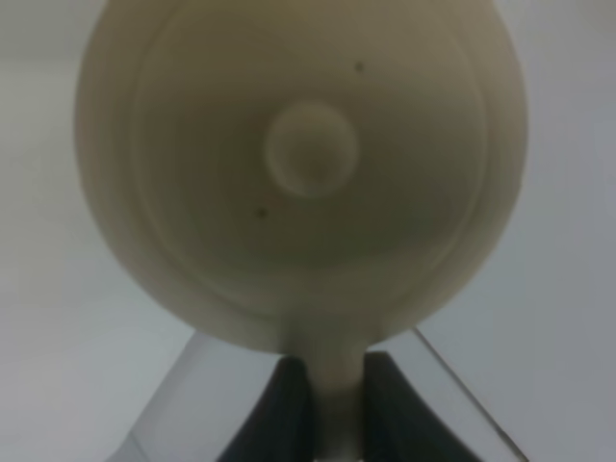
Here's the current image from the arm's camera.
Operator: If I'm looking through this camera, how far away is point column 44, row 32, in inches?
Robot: ~6.9in
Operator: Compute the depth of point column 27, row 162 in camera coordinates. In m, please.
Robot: ~0.214m
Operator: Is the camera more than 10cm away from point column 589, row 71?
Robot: yes
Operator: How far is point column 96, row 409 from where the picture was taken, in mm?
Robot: ~458mm
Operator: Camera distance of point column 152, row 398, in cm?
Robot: ~53.4cm
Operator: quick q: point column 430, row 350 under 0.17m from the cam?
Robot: no
